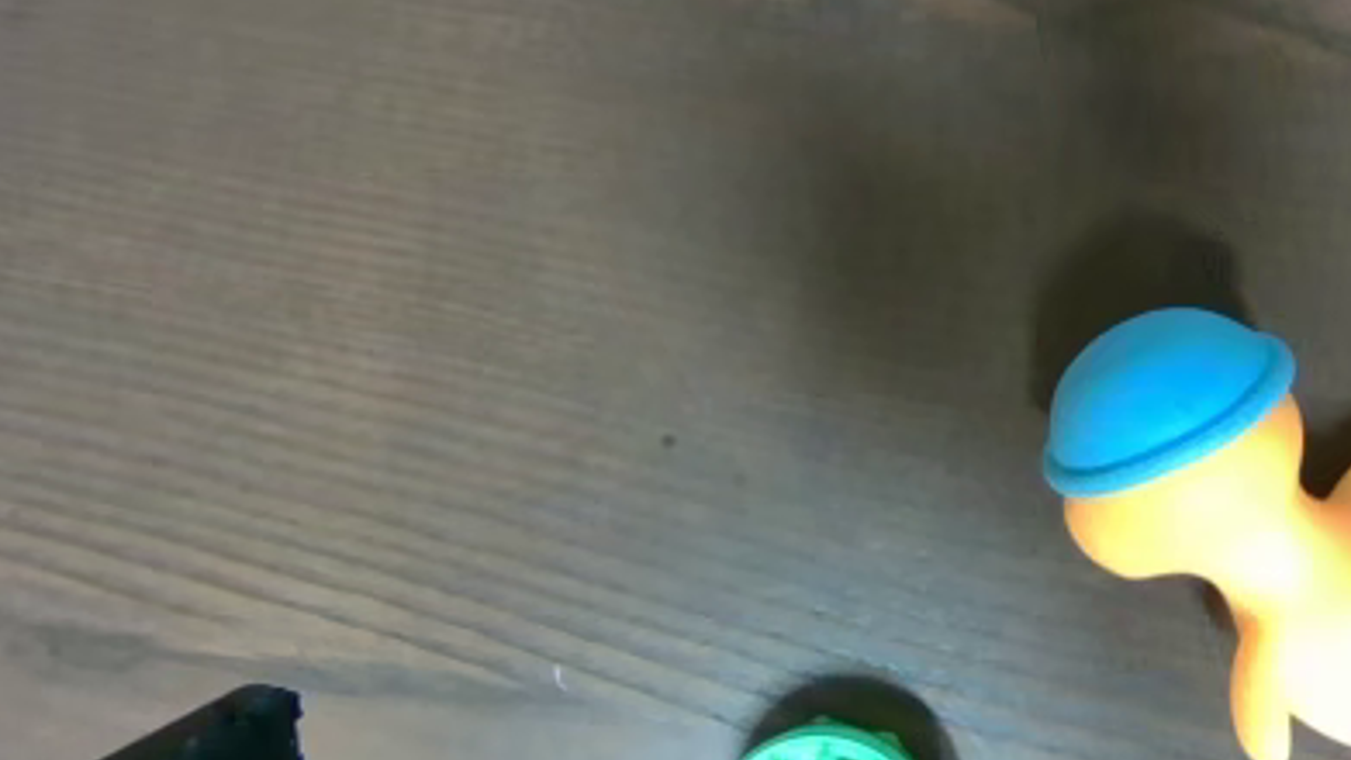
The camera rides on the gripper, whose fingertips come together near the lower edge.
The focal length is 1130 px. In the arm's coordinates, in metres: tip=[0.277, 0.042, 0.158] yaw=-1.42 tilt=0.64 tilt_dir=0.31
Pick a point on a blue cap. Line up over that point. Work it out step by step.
Blue cap: pixel (1179, 381)
Spot straight below the gripper: (904, 623)
Gap right in the image ≈ 0.055 m
Gap up in the image ≈ 0.049 m
Image right, in the arm's axes = (cos(yaw), sin(yaw)) = (cos(-1.42), sin(-1.42)) = (0.150, -0.989)
Image up, in the arm's axes = (-sin(yaw), cos(yaw)) = (0.989, 0.150)
Move = gap right · image right + gap up · image up = 0.055 · (0.150, -0.989) + 0.049 · (0.989, 0.150) = (0.057, -0.047) m
Goal = tip + move = (0.277, 0.042) + (0.057, -0.047) = (0.334, -0.005) m
Distance to move = √(0.057² + (-0.047)²) = 0.074 m
Lined up before moving (within 0.02 m)? 0.074 ≥ 0.02, so no
